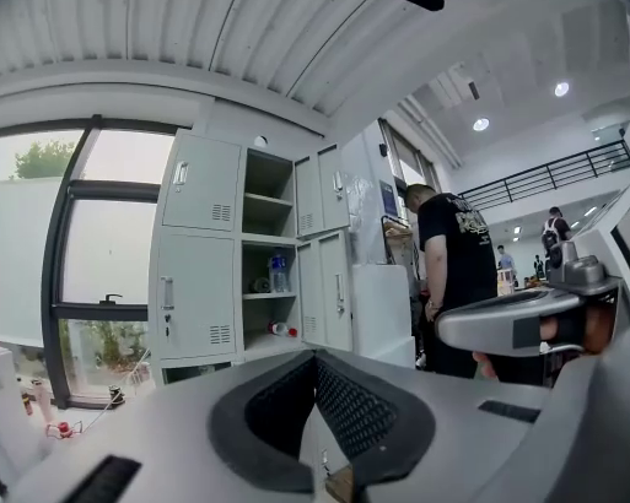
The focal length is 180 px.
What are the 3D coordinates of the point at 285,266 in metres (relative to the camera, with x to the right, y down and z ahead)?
(-0.141, 0.073, 0.878)

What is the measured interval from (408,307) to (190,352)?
49.41 inches

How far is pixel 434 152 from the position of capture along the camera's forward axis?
499.4 cm

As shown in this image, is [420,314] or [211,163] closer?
[211,163]

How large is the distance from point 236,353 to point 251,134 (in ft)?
5.162

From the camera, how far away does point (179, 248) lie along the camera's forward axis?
21.92 inches

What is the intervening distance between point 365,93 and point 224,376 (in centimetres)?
204.5

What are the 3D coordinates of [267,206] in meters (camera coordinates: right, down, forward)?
(-0.239, -0.226, 0.902)

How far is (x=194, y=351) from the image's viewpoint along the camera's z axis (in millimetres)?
509

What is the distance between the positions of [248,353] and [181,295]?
1.053 ft

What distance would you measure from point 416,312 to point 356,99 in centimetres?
202.8

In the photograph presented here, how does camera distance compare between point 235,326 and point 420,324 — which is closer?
point 235,326

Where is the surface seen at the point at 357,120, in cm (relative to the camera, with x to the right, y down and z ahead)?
(41.5, -126.7, 157.2)

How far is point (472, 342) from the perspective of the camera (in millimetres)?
98

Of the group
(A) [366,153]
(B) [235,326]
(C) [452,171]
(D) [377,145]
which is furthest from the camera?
(C) [452,171]

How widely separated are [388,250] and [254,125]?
1.575 metres

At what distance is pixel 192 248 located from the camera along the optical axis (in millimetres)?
581

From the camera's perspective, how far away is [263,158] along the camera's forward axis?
0.858m

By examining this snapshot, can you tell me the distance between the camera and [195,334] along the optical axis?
52.6 centimetres

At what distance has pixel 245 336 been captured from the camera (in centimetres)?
81.7

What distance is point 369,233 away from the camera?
126.1 cm

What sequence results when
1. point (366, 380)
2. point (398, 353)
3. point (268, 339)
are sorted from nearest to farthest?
1. point (366, 380)
2. point (268, 339)
3. point (398, 353)

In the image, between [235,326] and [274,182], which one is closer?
[235,326]
